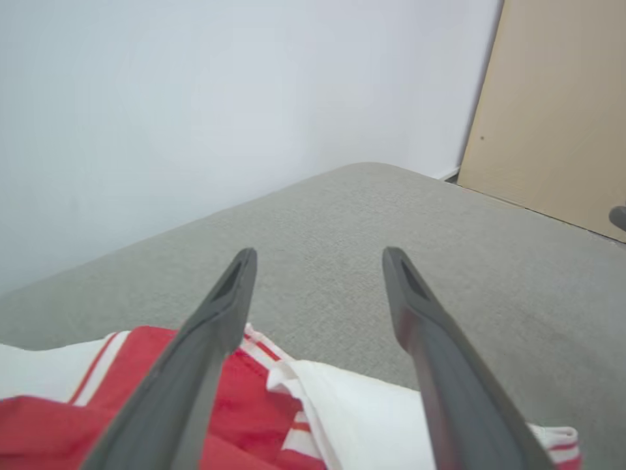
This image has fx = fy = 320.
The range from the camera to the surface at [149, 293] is 0.264 m.
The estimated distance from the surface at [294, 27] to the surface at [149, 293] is 0.522 m.
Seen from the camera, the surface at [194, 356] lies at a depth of 0.069 m.
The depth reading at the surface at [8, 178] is 0.366 m.
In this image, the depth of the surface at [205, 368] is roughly 0.071 m.
